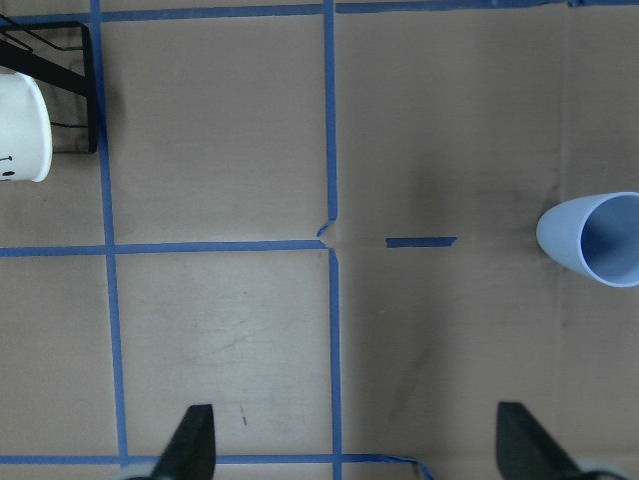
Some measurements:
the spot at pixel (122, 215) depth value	49.5 cm.
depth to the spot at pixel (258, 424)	51.2 cm.
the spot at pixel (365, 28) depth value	47.0 cm.
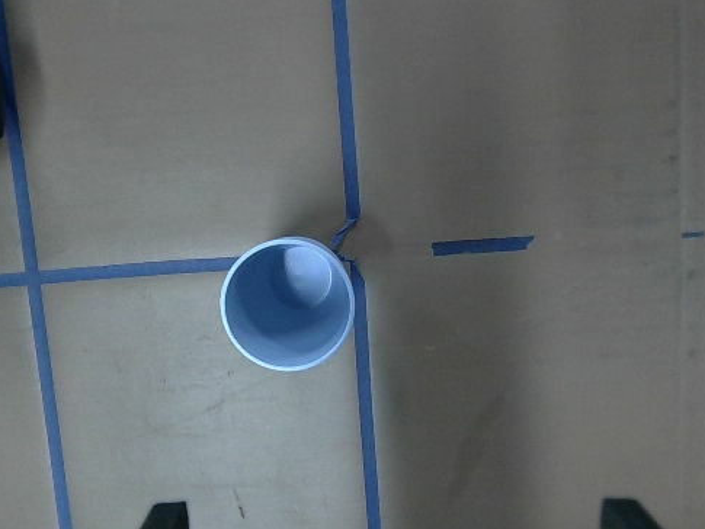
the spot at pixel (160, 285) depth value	49.9 cm.
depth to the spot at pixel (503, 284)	49.8 cm.
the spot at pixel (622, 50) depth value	47.4 cm.
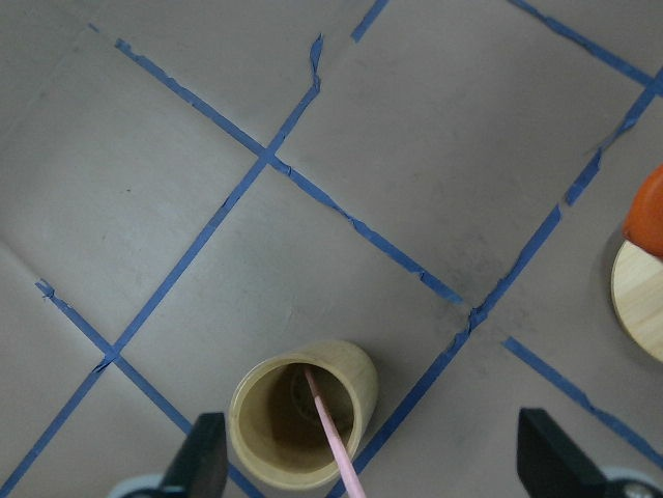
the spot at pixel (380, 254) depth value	42.4 cm.
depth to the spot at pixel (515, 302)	39.9 cm.
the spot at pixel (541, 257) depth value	39.9 cm.
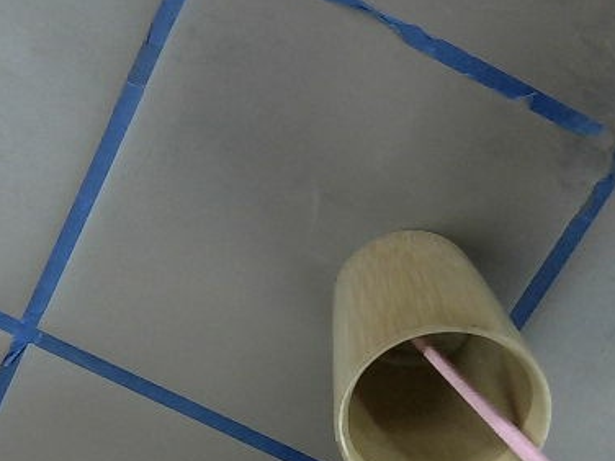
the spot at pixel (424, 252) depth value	36.7 cm.
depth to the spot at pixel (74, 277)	41.8 cm.
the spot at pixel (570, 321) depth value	41.8 cm.
